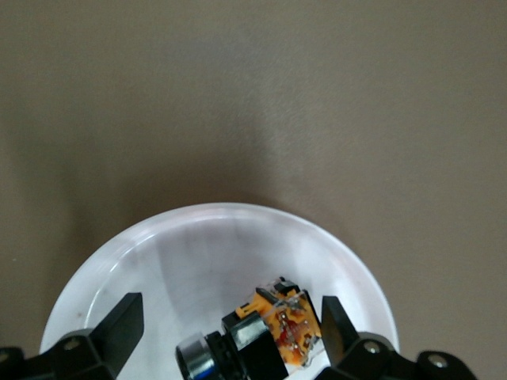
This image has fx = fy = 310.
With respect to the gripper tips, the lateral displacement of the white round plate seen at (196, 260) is 2.1 centimeters left.
